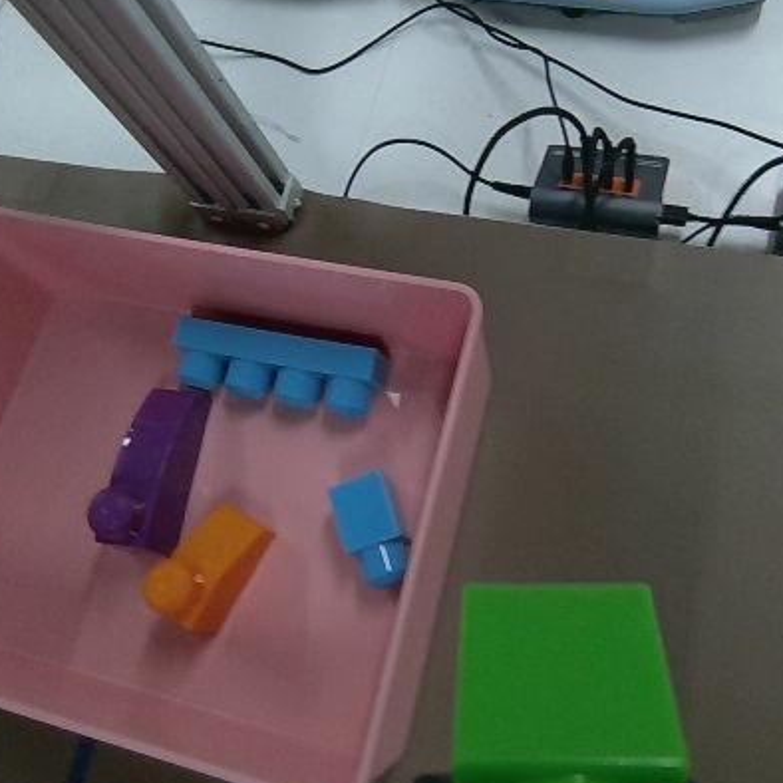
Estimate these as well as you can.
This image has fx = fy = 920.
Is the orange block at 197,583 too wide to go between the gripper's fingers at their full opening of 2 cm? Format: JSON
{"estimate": true}
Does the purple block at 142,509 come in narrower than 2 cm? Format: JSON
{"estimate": false}
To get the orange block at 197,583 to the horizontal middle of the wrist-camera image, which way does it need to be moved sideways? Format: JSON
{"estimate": "right"}
